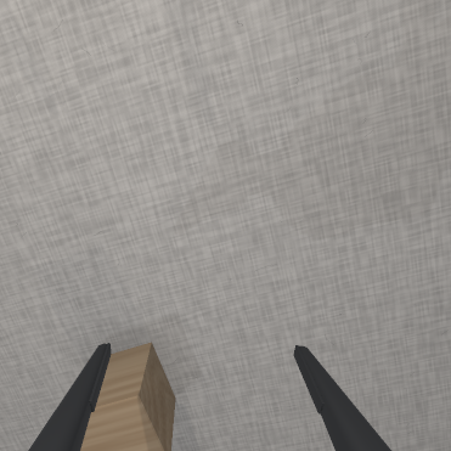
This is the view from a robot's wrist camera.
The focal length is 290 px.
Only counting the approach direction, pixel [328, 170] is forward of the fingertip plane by 9 centimetres.
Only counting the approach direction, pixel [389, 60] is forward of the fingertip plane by 10 centimetres.
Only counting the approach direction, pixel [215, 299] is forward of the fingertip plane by 8 centimetres.
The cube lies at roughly 19 centimetres from the camera.
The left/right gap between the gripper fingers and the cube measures 4 centimetres left.
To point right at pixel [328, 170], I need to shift 9 centimetres right and 7 centimetres up.
